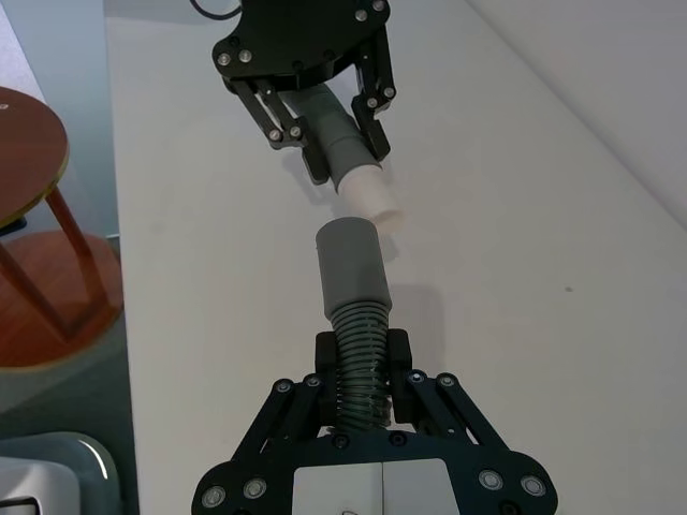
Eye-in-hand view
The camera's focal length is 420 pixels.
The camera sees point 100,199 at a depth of 115 cm.
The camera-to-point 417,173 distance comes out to 40 cm.
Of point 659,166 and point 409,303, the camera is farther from point 659,166.
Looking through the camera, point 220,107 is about 42 cm away.
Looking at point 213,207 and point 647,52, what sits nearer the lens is point 213,207.
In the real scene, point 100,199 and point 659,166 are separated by 124 cm, point to point.
